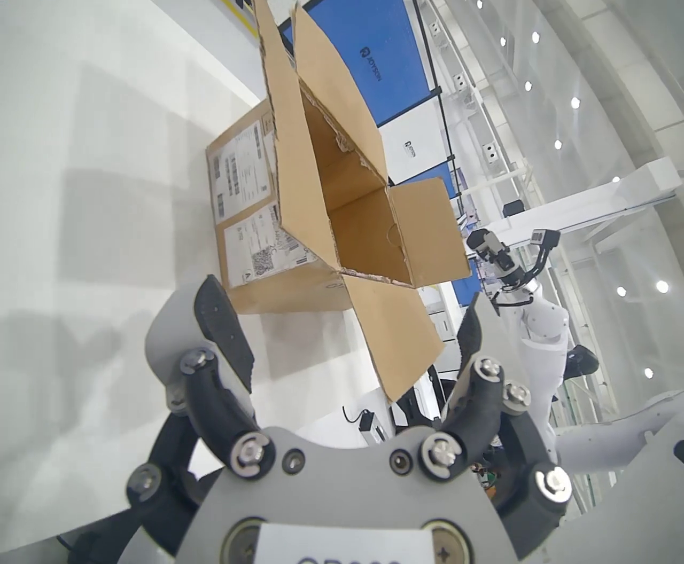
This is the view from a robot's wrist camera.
is the point at (536, 163) closer than 110in to the camera
Return a boolean.
Answer:
False
is the point at (243, 167) closer than 20in to the camera
Return a boolean.
Answer:
True
is the point at (209, 67) closer than 30in to the camera
Return a boolean.
Answer:
True
is the point at (184, 210) closer than 20in to the camera
Return a boolean.
Answer:
True
is the point at (614, 322) closer than 84in to the camera
Return a boolean.
Answer:
False
